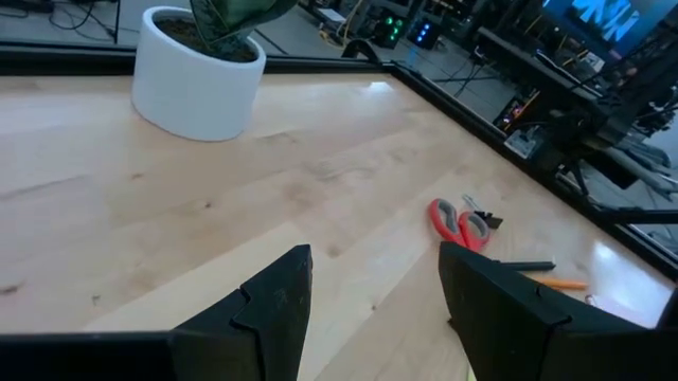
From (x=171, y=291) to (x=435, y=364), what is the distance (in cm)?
17.1

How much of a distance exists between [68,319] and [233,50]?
224 mm

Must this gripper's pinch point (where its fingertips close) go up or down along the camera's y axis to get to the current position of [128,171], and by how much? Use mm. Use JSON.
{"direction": "up", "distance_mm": 34}

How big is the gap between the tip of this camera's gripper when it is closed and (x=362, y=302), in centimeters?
13.9

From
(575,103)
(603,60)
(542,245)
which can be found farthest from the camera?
(603,60)

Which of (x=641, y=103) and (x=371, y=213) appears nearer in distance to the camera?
(x=371, y=213)

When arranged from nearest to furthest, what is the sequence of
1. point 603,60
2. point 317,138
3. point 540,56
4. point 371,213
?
point 371,213 < point 317,138 < point 540,56 < point 603,60

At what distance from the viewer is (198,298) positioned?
0.610ft

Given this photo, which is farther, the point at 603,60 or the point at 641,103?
the point at 603,60

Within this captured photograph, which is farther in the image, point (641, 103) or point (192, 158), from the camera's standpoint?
point (641, 103)

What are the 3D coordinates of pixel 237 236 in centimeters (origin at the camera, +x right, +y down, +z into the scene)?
(-7.0, 2.9, 23.0)

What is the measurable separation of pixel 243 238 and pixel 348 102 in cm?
32.8

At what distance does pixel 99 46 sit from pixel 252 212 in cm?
20.1

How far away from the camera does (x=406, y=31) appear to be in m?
5.308

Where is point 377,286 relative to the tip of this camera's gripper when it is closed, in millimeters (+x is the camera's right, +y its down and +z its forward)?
(17, 50, 145)

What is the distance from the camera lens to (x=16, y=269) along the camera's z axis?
156 mm

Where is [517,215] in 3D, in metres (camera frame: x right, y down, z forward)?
(0.247, 0.030, 0.481)

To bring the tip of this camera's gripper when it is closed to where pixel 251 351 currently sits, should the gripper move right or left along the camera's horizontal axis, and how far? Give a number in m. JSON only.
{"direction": "left", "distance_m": 0.025}

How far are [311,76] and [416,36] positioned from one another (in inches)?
221.19

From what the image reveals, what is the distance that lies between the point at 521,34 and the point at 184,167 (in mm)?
1347

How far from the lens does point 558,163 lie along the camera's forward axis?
0.635 meters

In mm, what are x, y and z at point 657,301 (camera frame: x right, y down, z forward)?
(444, 151, 478)

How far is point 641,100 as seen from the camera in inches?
21.20

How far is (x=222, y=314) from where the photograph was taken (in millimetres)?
63

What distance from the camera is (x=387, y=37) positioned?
510.6 cm

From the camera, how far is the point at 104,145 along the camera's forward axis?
23.4 centimetres

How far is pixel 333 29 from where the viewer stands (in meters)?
4.212
